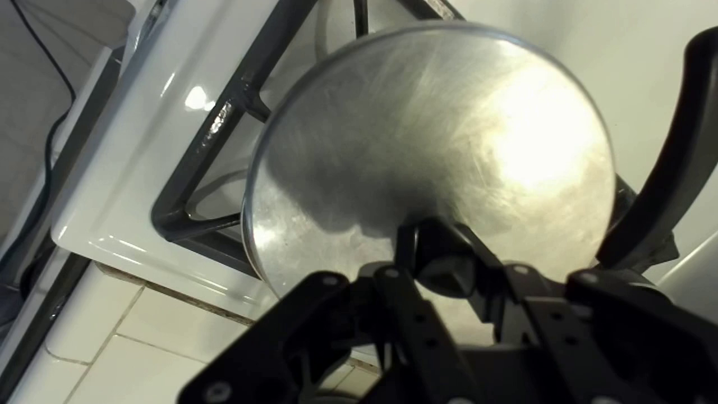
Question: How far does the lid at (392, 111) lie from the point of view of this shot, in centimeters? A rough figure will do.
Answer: ~15 cm

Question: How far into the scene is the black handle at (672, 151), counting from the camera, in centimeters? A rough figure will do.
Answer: ~22 cm

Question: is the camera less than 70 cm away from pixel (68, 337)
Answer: Yep

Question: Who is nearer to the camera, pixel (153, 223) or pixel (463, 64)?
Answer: Pixel (463, 64)

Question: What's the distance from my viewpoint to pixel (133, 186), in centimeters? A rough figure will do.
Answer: ~30 cm

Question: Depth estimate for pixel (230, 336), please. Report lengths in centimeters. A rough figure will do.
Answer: ~38 cm

